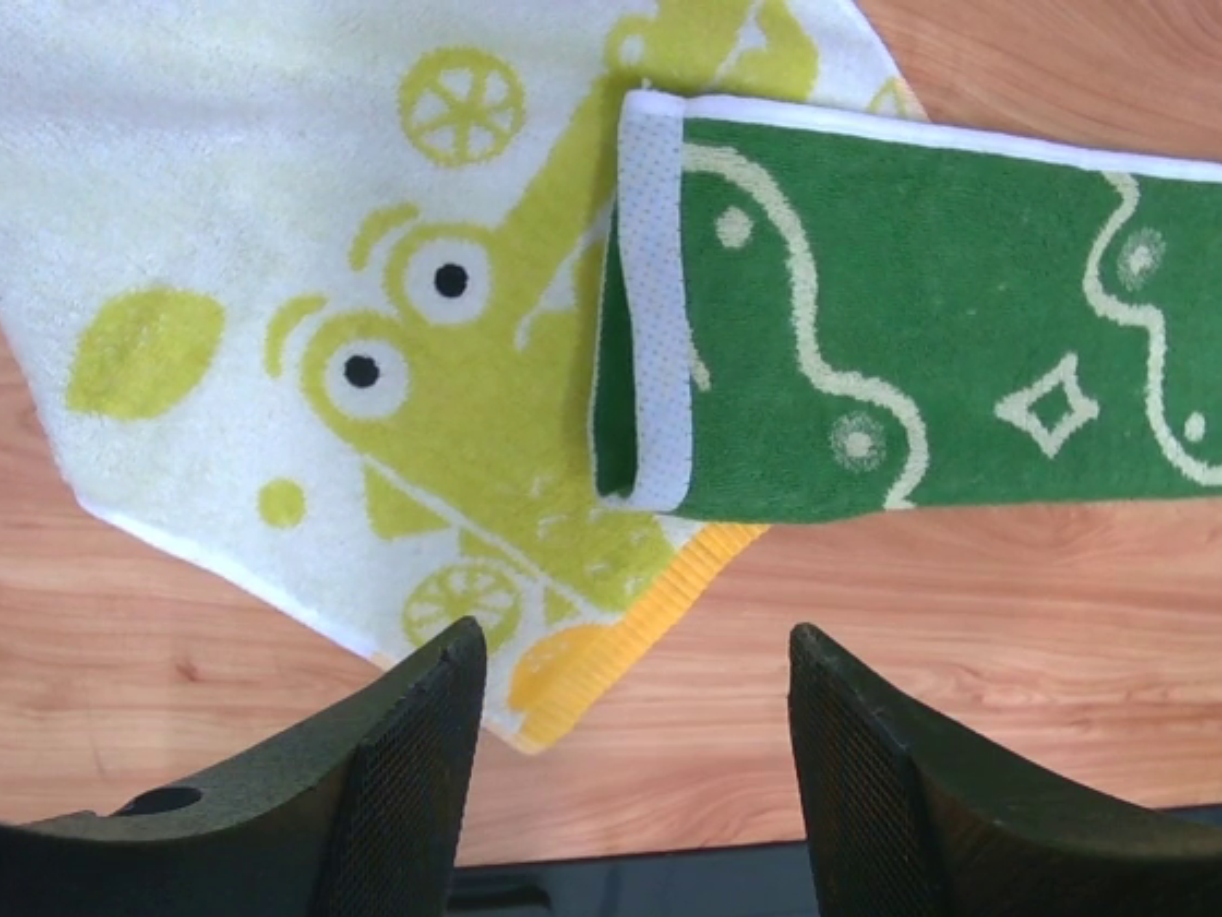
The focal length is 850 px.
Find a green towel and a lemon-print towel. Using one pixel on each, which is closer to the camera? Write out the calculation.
Green towel: pixel (867, 315), depth ≈ 26.3 cm
Lemon-print towel: pixel (280, 241), depth ≈ 21.4 cm
Depths: 21.4 < 26.3
Answer: lemon-print towel
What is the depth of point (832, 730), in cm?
11.1
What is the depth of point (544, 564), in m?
0.27
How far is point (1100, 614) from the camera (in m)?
0.37
